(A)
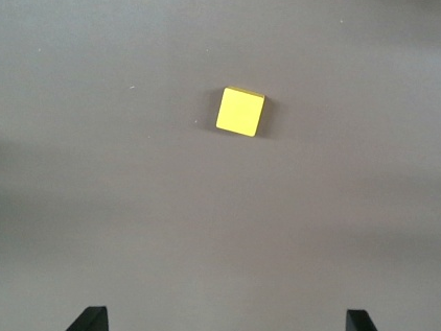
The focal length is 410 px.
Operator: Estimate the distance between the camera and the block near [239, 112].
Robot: about 49.6 cm
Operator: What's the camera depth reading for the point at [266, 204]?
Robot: about 57.0 cm
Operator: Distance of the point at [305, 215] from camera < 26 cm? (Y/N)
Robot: N
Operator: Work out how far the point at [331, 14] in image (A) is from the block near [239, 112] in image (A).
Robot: about 16.9 cm
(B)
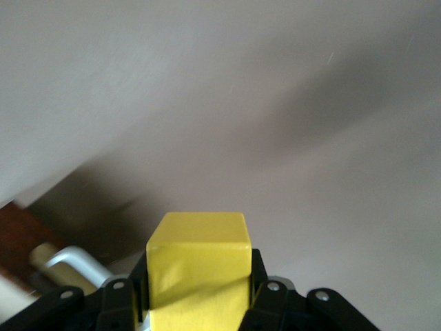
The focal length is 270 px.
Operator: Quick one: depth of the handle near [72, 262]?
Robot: about 31.1 cm
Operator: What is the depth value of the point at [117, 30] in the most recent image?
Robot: about 32.9 cm
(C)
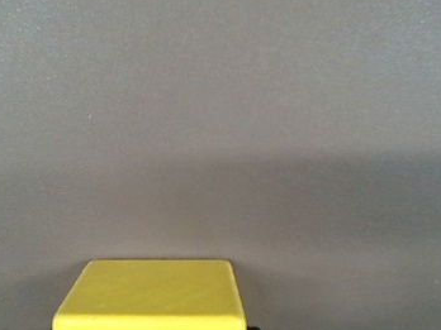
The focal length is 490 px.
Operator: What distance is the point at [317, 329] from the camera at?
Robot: about 17.6 cm
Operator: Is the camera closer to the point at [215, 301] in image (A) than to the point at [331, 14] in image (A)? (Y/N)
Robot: N
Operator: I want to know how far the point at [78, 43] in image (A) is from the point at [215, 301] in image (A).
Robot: about 41.5 cm
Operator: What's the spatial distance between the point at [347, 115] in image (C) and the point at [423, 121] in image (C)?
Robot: about 2.6 cm
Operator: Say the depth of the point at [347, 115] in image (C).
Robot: about 16.8 cm
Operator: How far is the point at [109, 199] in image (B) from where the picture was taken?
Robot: about 43.7 cm
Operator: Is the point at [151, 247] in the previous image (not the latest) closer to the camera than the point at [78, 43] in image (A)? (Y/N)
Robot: Y
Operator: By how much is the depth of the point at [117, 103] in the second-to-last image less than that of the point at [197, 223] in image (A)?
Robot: 22.3 cm
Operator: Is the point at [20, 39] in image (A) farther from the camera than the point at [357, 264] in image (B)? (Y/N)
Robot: Y
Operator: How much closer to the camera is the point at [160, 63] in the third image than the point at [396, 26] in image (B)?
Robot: 15.6 cm
